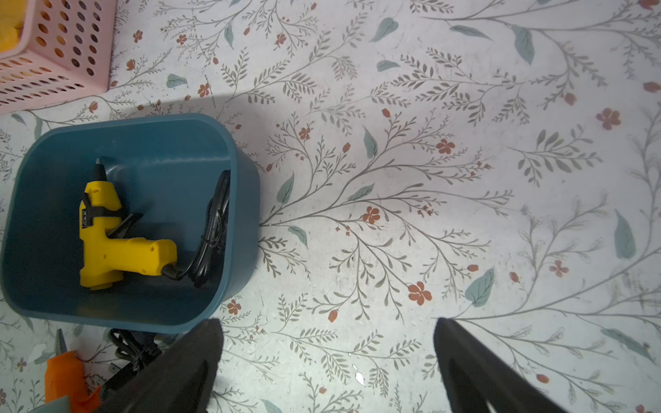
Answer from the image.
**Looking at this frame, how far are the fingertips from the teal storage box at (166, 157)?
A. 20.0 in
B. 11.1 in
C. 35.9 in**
B. 11.1 in

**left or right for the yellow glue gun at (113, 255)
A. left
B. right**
A. left

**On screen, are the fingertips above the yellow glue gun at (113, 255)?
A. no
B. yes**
A. no

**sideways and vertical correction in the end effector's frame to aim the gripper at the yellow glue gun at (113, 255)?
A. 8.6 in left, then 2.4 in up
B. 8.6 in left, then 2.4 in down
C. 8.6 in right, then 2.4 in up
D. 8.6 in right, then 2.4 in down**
B. 8.6 in left, then 2.4 in down

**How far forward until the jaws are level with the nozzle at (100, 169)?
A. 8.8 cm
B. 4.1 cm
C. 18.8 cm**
C. 18.8 cm

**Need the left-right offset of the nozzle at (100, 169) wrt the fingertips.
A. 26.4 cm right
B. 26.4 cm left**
B. 26.4 cm left

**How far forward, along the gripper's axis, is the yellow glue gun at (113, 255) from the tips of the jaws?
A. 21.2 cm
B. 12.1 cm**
B. 12.1 cm

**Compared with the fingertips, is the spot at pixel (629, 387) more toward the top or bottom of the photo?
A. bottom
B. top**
A. bottom

